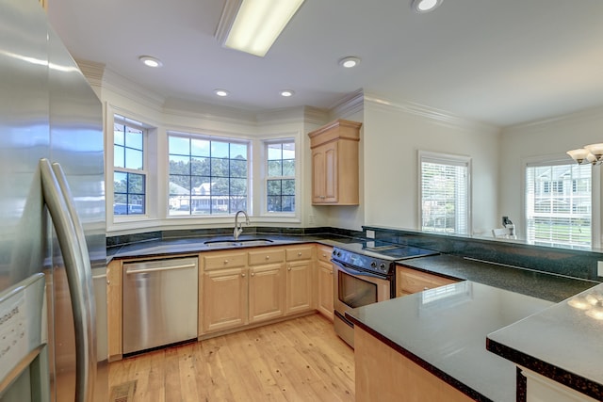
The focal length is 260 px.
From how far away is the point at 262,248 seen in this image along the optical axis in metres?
2.82

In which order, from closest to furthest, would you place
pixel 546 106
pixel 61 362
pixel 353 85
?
pixel 61 362, pixel 353 85, pixel 546 106

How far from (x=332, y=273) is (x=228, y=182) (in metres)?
1.93

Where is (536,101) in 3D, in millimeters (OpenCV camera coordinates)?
(3080, -1309, 3404)

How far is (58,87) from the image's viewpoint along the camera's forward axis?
27.1 inches

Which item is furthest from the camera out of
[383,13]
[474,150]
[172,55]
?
[474,150]

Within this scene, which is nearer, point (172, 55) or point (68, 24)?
point (68, 24)

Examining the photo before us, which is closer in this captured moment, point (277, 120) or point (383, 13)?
point (383, 13)

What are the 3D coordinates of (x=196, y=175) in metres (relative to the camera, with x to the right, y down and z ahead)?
(-1.41, -0.34, 3.49)

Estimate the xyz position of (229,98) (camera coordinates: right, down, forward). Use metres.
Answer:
(-0.91, -1.30, 3.28)

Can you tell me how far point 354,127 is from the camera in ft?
10.5

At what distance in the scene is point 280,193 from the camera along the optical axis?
12.5 feet

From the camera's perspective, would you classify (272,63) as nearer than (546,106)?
Yes

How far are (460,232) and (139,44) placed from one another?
15.8ft

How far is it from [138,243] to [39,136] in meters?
2.64

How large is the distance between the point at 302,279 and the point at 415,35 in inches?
102

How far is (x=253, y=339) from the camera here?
261cm

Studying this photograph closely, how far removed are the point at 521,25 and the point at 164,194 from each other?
3.77 meters

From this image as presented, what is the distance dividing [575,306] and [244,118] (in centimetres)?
367

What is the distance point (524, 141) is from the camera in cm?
439

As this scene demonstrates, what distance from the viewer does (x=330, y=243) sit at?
294 centimetres

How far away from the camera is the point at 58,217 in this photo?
23.0 inches

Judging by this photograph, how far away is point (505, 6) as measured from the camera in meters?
1.74
